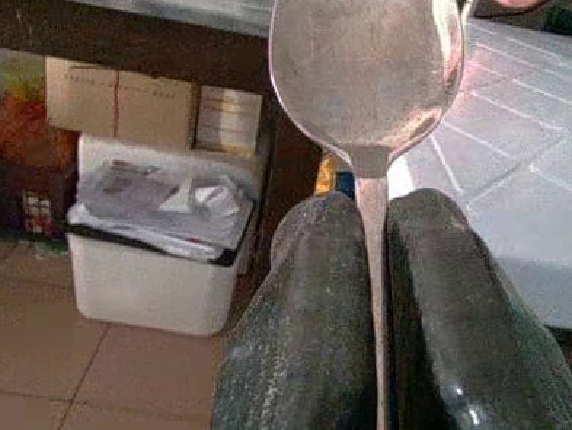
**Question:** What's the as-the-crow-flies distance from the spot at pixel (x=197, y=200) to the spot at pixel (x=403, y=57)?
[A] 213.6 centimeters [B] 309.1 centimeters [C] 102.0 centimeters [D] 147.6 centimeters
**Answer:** C

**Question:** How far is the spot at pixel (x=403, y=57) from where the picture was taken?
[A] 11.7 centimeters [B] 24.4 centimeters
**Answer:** A

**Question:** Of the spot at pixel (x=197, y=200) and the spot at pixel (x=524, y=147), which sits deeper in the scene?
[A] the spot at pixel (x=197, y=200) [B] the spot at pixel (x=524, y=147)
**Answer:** A

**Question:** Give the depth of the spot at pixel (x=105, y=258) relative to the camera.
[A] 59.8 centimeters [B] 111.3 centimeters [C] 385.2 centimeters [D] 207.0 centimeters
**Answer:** B

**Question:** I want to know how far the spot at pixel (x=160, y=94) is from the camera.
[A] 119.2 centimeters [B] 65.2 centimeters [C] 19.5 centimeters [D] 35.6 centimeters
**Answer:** A

